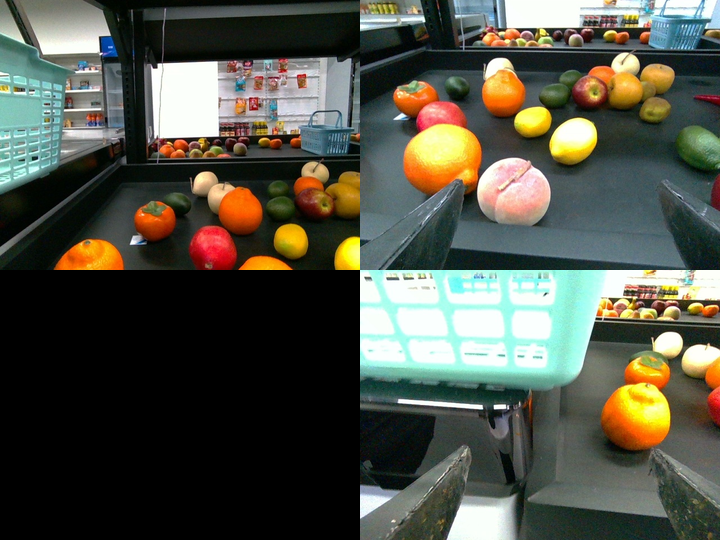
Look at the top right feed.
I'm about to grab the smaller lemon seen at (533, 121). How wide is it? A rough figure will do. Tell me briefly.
Just about 8 cm.

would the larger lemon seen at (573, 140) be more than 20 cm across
Nope.

